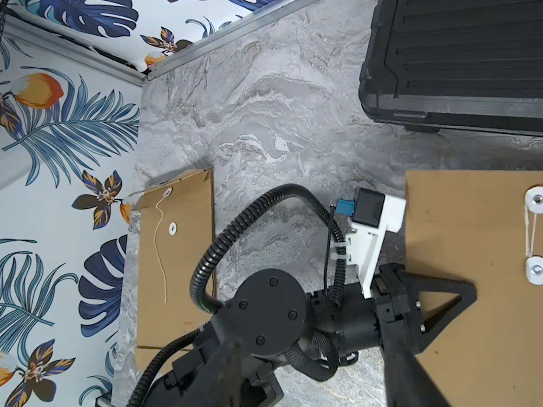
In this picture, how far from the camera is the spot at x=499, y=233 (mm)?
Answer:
The camera is 280 mm from the spot at x=499, y=233.
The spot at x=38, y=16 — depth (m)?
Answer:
The camera is 0.696 m from the spot at x=38, y=16.
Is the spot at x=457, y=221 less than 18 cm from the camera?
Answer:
no
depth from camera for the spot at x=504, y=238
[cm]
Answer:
27.6 cm.
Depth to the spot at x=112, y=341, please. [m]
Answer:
I'd say 0.832 m.
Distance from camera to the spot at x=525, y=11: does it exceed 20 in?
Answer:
no
